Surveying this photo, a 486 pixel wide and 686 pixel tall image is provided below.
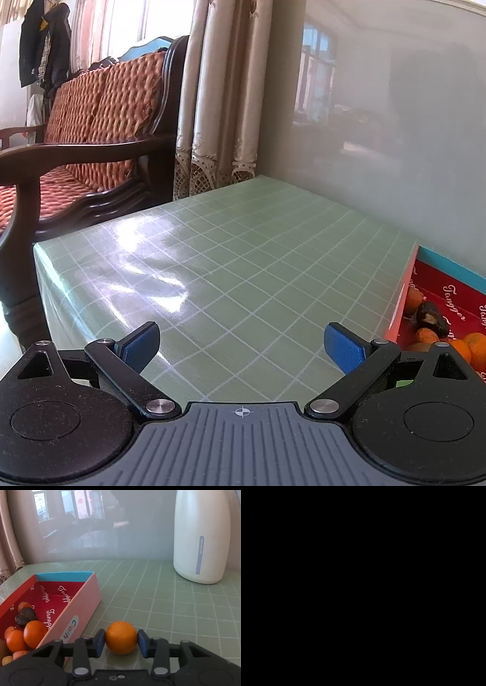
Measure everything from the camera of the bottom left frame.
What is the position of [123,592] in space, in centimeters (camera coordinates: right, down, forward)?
(0.7, 0.8, 25.3)

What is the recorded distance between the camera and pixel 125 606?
0.724ft

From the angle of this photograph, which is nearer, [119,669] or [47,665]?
[47,665]

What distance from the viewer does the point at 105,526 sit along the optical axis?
0.38 metres

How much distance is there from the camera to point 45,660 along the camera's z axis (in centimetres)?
5.6

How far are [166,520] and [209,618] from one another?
0.861ft

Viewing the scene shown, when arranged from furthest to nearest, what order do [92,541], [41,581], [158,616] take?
[92,541] > [41,581] > [158,616]

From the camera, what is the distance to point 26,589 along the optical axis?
236 millimetres

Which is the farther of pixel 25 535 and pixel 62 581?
pixel 25 535

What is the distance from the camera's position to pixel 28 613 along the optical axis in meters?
0.19

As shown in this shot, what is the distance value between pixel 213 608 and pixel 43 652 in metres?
0.23

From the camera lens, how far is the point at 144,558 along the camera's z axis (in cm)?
38.8

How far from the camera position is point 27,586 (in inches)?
9.44

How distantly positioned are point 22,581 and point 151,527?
44.8 cm

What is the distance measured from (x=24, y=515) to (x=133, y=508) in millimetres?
523

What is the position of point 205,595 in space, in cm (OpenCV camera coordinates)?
(15.7, 1.0, 21.2)

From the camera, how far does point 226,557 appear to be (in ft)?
0.68

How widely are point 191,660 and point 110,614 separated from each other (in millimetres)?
159

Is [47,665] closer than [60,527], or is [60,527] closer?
[47,665]

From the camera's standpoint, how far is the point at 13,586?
370 millimetres

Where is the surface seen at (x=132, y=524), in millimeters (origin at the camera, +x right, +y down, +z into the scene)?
(32, -180, 348)

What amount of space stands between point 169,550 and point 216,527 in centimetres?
17.6

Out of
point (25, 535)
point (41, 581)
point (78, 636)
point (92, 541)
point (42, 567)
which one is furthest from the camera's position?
point (25, 535)
